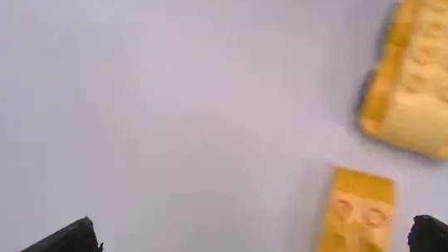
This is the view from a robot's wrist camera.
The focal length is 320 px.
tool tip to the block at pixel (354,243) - 8.3 cm.
